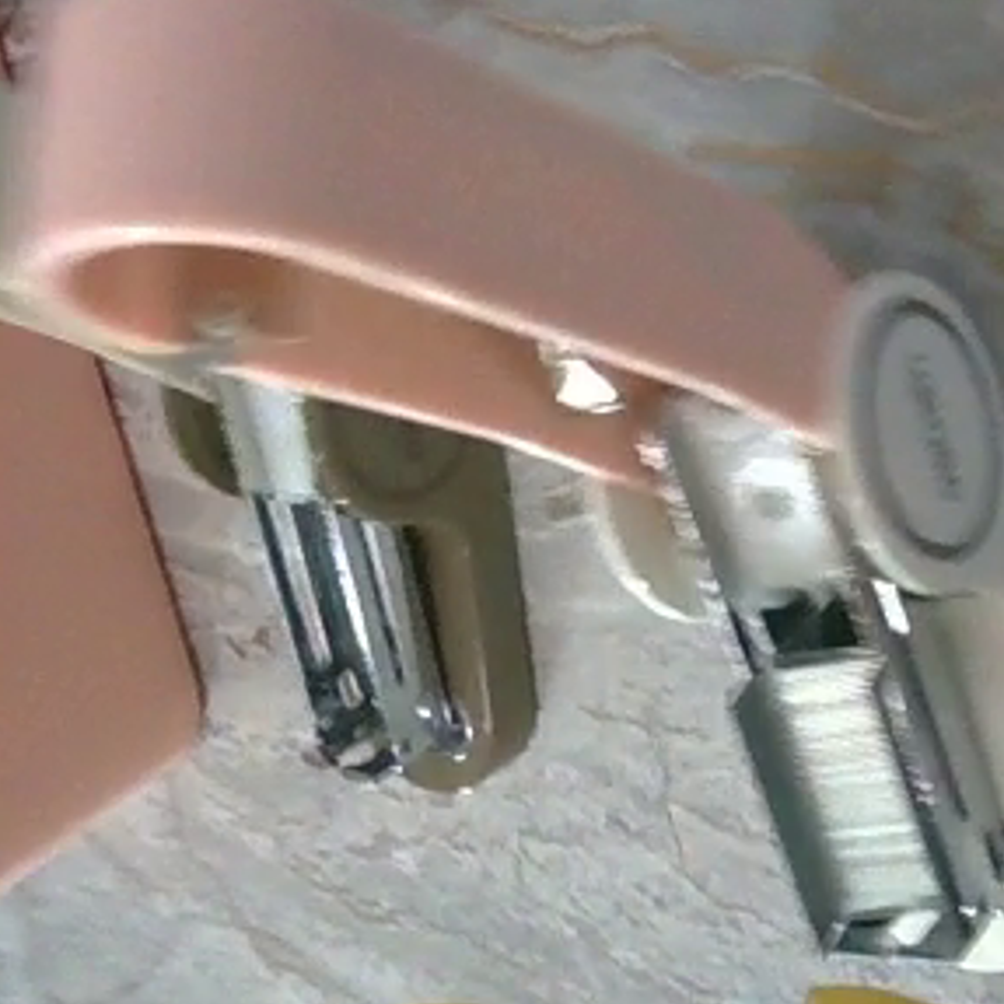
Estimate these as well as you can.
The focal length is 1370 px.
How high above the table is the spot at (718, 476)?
About 0.8 in.

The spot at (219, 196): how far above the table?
About 2.7 in.

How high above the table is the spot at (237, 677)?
About 0.0 in.

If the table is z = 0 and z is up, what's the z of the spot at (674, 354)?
About 1.6 in.

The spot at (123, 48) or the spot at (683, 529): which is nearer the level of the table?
The spot at (683, 529).

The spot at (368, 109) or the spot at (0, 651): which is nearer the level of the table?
The spot at (0, 651).

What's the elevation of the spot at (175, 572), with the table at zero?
About 0.0 in.

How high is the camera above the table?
About 4.4 in.

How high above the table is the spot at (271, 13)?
About 2.4 in.

